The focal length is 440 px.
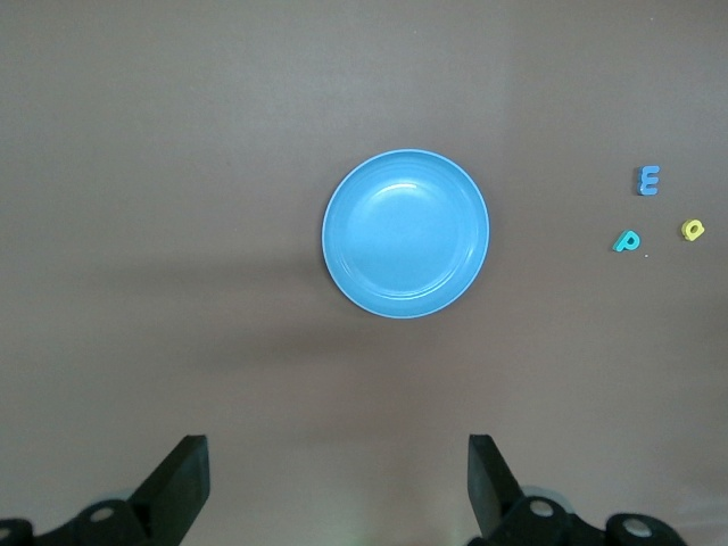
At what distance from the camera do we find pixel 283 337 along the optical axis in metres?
0.544

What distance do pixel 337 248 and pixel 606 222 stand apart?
0.353m

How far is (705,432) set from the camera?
2.235 feet

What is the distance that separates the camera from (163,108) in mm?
464

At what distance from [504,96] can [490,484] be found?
49.2 centimetres

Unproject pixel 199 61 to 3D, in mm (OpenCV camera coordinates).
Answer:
(-176, -226, 458)

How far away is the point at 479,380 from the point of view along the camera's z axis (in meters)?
0.599

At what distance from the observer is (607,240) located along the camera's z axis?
57.6 centimetres

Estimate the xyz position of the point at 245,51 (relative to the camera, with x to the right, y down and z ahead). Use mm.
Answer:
(-129, -239, 462)

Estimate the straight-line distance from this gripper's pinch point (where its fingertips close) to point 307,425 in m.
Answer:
0.440

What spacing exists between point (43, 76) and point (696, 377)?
0.915 m

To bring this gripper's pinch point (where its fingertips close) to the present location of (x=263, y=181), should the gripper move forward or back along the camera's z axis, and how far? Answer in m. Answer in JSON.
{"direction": "forward", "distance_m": 0.332}

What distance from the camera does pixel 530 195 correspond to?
0.546 meters

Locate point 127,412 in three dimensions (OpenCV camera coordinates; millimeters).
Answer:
(-295, 165, 539)

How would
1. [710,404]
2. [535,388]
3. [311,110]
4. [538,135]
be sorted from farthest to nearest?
[710,404], [535,388], [538,135], [311,110]

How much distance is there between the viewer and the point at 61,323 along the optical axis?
0.502 meters

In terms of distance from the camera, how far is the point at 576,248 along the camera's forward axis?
0.573 meters

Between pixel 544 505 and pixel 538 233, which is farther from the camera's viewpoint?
pixel 538 233

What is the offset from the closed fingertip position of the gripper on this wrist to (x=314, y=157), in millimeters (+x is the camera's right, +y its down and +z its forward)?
(-50, -198, 334)

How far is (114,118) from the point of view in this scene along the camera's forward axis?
459 millimetres

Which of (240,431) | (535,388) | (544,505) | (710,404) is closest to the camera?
(544,505)

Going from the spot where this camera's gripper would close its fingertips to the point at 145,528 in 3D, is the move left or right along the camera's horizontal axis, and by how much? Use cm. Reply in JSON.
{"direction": "left", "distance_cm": 4.6}

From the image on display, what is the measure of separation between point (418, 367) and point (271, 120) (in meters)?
0.353

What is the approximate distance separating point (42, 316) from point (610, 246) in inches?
27.57

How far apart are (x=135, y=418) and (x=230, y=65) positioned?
43.0 centimetres

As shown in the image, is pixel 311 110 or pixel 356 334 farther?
pixel 356 334

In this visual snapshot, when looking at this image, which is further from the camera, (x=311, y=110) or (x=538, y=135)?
(x=538, y=135)
